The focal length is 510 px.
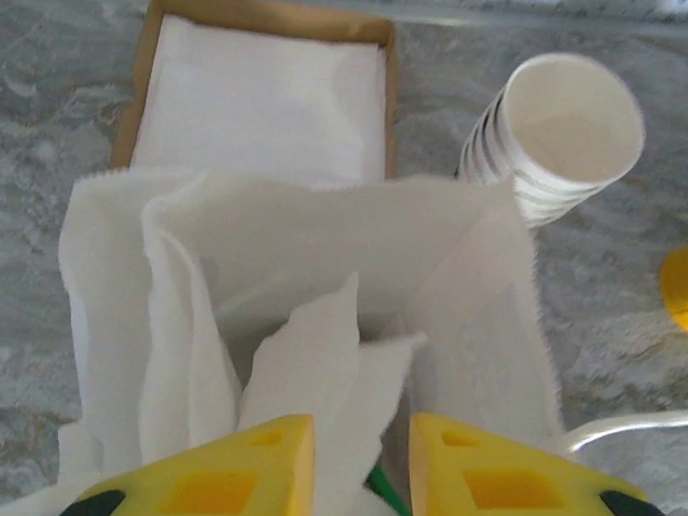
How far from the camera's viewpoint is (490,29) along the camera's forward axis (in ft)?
1.767

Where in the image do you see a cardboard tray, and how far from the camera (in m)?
(271,3), 0.444 m

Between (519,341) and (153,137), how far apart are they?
1.198ft

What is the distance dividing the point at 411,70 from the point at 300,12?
0.413 ft

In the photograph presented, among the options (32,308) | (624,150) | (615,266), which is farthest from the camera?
(615,266)

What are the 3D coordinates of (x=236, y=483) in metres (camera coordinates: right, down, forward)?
(-0.015, 0.032, 0.071)

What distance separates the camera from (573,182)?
280 mm

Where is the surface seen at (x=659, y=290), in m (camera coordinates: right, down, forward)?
(0.294, 0.031, 0.463)

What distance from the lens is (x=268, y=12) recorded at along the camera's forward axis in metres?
0.451

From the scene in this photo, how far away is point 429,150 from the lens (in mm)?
481

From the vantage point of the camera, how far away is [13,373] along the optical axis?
1.245 feet

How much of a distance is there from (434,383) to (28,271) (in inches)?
13.75

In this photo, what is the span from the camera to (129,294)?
0.455 feet

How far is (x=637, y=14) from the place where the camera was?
585 millimetres

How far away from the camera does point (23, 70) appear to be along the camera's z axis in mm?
458

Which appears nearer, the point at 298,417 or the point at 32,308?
the point at 298,417

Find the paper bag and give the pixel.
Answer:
[322,240]

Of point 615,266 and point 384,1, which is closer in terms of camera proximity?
point 615,266

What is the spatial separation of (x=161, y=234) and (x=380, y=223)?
0.209ft
